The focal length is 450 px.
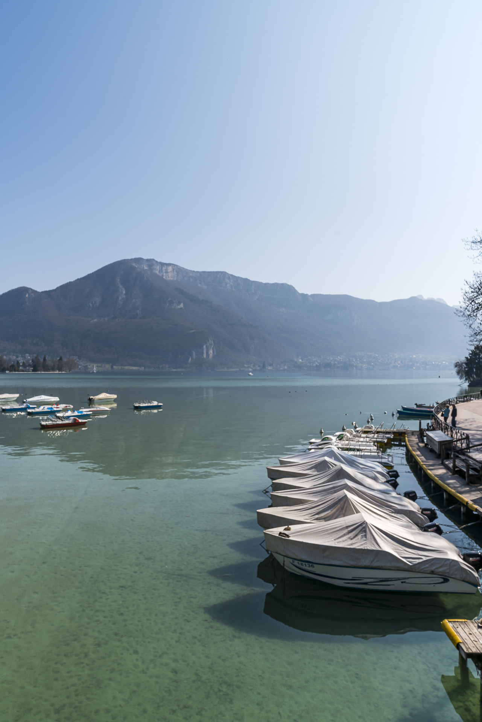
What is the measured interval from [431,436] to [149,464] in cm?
2390

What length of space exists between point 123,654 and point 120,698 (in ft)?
5.44

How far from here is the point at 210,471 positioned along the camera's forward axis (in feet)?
120

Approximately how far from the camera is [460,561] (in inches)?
583

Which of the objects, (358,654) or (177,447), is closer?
(358,654)

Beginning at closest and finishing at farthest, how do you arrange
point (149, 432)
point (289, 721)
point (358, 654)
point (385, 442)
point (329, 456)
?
1. point (289, 721)
2. point (358, 654)
3. point (329, 456)
4. point (385, 442)
5. point (149, 432)

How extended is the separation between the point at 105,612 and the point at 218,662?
450 cm

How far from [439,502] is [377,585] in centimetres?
1642

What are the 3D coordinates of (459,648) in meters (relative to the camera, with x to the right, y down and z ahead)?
(5.21, 6.86, 10.68)

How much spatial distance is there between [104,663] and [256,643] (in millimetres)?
4243

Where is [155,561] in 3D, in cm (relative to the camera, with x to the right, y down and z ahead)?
(-355, 837, 1867)

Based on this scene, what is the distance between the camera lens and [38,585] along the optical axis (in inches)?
650

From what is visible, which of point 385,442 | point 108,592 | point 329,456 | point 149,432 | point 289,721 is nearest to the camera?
point 289,721

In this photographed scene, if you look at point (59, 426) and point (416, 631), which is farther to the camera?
point (59, 426)

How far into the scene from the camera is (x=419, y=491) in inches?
1259

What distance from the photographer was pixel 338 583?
15.7 meters

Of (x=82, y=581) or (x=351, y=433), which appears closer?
(x=82, y=581)

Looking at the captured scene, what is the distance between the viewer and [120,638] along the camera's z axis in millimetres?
13234

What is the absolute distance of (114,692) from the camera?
36.3ft

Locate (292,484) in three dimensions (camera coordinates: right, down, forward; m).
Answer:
(2.80, 6.74, 24.39)

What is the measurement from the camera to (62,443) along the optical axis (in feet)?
170

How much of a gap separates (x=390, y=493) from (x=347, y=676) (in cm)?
1162

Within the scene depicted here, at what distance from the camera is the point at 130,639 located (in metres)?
13.2
